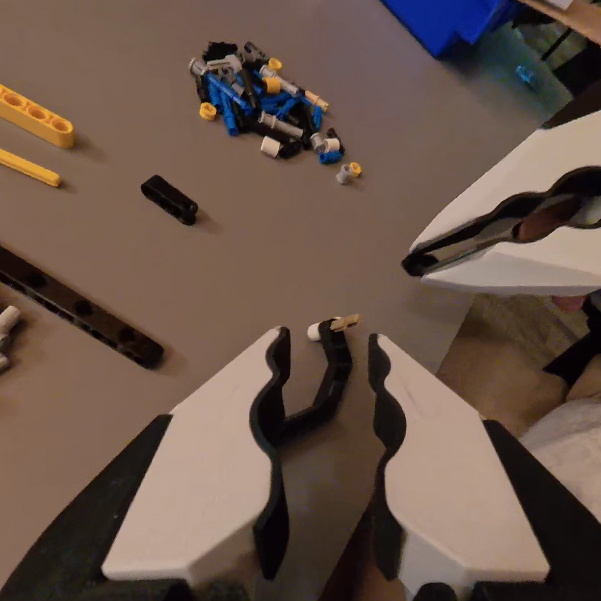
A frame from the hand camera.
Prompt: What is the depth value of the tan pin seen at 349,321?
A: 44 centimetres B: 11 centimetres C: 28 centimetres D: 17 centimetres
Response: D

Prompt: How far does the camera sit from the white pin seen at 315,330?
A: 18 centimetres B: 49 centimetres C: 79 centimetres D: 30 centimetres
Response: A

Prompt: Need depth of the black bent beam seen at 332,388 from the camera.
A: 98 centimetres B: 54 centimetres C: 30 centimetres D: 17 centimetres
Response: D

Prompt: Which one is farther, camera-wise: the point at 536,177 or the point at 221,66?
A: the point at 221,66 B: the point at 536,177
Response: A

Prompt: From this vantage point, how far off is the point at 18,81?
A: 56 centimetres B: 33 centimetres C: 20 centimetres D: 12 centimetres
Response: C

